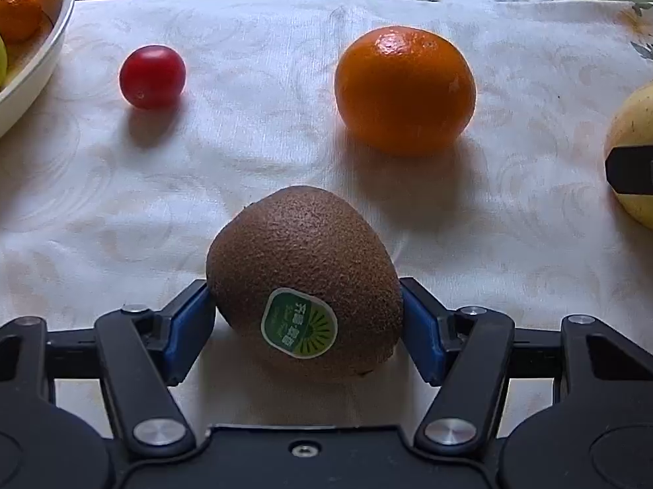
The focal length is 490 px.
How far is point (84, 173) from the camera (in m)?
0.20
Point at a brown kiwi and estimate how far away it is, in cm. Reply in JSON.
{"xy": [299, 272], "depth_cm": 12.1}
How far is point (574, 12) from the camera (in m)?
0.29
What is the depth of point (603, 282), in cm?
16.6
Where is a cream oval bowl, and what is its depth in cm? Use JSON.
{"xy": [41, 74], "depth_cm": 20.8}
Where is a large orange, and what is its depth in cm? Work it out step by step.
Pixel: (404, 90)
Endpoints: (333, 84), (475, 99)
Size in the image = √((475 - 333)² + (99 - 84)²) = 143 px
True size ≈ 5.7 cm
Depth = focal length · true size / size in the image = 490 · 5.7 / 143 = 19.5 cm
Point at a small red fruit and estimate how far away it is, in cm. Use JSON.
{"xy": [151, 77], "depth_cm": 20.7}
